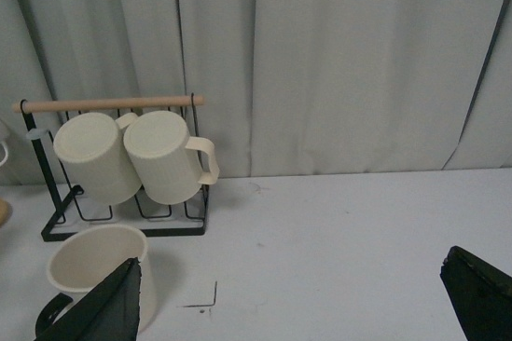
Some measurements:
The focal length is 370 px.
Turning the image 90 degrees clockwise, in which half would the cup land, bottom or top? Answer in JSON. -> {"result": "top"}
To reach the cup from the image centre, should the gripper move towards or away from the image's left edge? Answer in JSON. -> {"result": "towards"}
